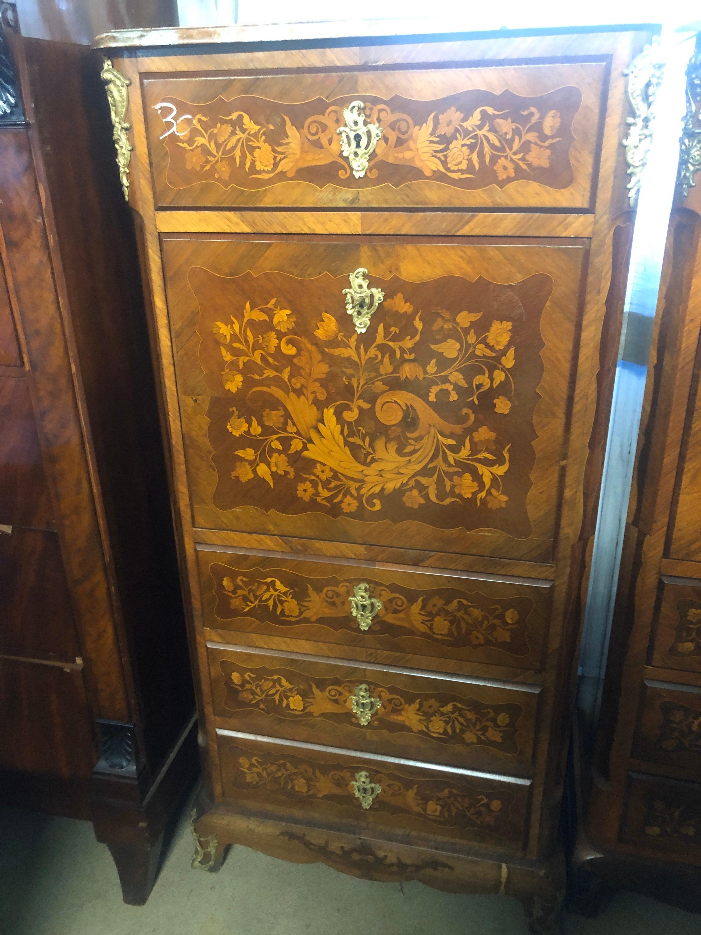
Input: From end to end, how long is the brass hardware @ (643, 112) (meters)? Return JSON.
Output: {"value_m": 0.21}
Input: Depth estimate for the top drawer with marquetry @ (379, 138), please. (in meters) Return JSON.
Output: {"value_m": 1.22}
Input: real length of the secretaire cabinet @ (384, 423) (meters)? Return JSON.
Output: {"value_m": 1.24}
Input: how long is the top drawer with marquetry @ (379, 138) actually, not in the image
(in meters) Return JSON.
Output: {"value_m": 0.60}
